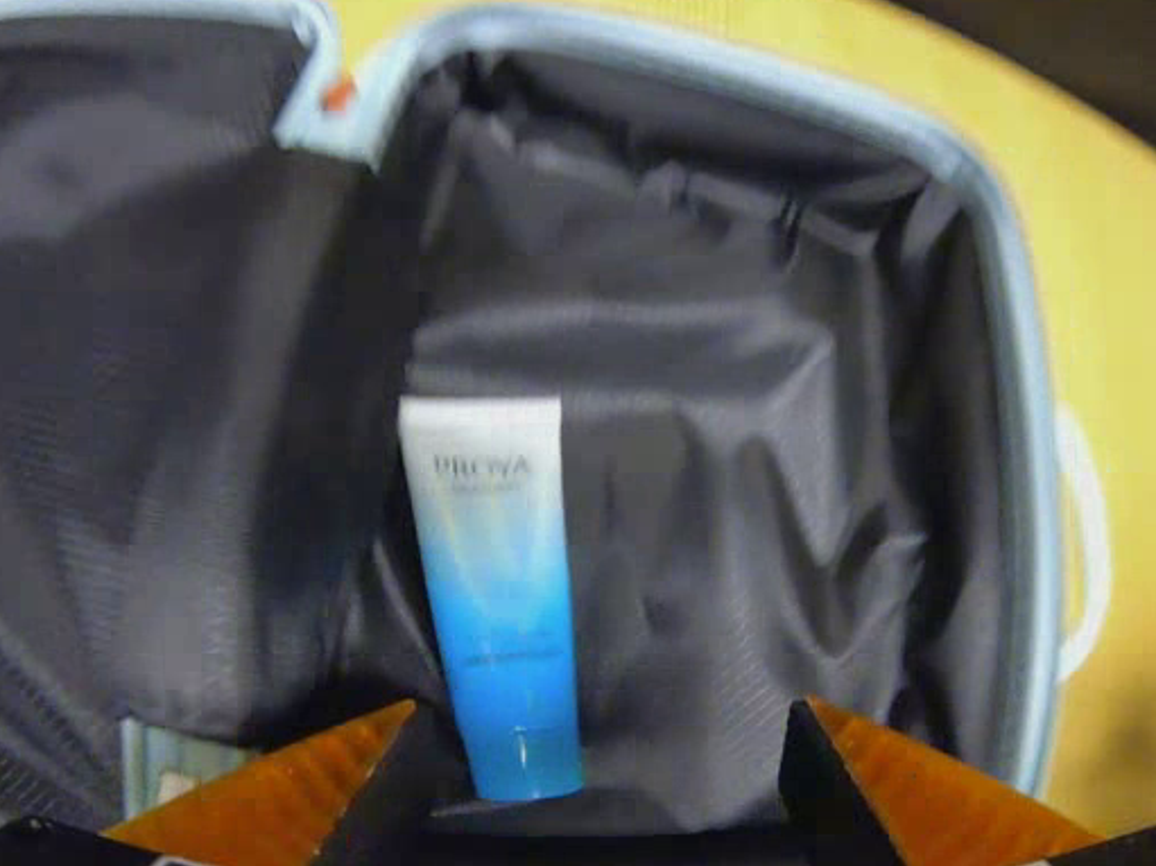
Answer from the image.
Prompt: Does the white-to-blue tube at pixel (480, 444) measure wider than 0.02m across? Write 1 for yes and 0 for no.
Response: 1

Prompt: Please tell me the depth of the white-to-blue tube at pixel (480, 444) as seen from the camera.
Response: Roughly 20.1cm.

